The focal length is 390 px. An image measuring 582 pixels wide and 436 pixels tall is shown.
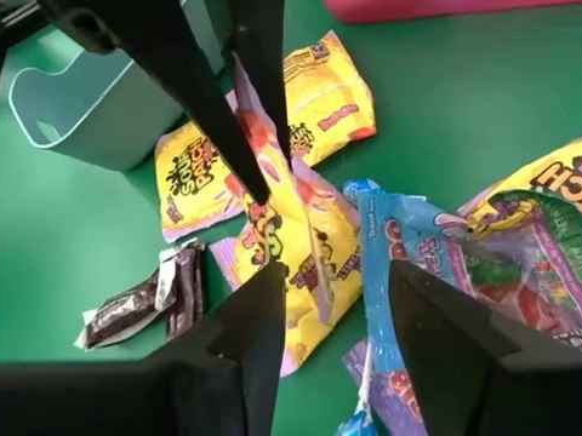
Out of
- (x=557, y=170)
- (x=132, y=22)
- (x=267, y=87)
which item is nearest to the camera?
(x=132, y=22)

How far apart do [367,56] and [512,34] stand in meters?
0.08

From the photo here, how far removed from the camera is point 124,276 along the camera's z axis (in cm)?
26.0

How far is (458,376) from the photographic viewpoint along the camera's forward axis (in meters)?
0.07

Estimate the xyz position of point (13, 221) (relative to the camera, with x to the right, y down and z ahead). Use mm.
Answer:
(-234, 3, 336)

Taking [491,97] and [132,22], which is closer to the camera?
[132,22]

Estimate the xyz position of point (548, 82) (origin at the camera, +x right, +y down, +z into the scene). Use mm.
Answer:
(122, -64, 184)

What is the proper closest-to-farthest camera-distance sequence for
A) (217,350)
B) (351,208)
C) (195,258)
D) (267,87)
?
(217,350) → (267,87) → (351,208) → (195,258)

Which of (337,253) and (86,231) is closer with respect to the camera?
(337,253)

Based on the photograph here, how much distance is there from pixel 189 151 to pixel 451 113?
16.1 centimetres

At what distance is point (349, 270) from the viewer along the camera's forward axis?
0.18 metres

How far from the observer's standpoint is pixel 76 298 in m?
0.27

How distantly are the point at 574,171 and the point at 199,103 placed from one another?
0.14 meters

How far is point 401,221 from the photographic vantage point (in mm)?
163

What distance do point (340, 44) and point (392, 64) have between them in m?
0.04

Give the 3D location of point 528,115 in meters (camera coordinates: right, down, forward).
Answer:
(0.111, -0.048, 0.183)

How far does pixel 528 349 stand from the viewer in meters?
0.06

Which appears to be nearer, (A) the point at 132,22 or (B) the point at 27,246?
(A) the point at 132,22

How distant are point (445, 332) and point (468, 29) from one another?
0.646 feet

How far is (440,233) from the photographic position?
0.15 meters

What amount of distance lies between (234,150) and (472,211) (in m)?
0.11

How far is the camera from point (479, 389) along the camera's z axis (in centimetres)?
6.2

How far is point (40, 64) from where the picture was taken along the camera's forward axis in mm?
408
